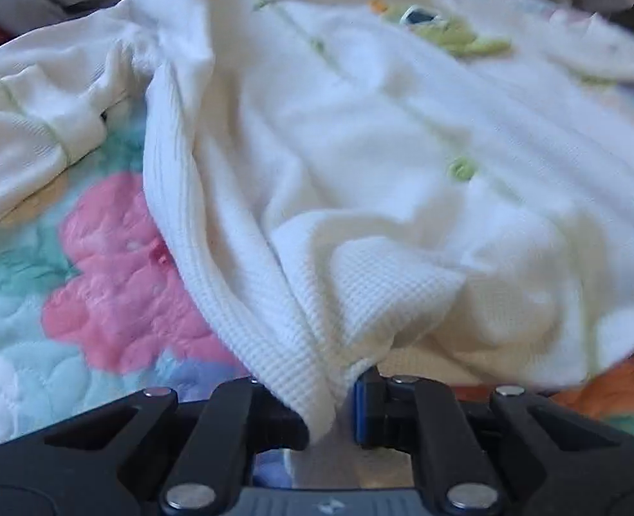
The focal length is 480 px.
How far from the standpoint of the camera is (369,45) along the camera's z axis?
0.378 meters

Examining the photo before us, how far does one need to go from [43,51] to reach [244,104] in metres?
0.206

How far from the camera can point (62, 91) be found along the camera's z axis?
310 mm

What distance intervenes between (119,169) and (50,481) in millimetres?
252

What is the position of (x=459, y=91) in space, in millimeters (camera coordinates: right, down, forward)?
(104, -122, 329)

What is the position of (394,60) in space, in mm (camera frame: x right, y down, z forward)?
(60, -155, 354)

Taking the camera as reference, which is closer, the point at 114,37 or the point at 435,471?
the point at 435,471

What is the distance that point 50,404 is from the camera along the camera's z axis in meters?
0.175

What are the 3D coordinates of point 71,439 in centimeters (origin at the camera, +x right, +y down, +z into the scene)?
(-4.6, 3.4, 7.8)

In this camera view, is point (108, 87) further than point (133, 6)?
No

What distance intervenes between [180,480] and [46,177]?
10.03 inches

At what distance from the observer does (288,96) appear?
314mm

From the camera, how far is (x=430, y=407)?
0.091 m

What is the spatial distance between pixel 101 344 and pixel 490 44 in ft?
1.393

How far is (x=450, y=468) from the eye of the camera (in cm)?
6.7

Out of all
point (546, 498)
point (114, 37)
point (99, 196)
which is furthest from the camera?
point (114, 37)

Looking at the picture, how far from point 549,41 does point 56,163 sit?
53.3 centimetres

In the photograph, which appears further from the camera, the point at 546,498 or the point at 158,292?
the point at 158,292

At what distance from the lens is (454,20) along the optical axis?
44.9 cm

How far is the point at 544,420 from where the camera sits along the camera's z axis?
0.278 ft

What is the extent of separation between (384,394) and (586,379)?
128mm

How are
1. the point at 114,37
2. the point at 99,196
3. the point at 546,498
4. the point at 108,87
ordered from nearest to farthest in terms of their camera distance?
the point at 546,498, the point at 99,196, the point at 108,87, the point at 114,37

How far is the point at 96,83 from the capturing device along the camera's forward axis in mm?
321
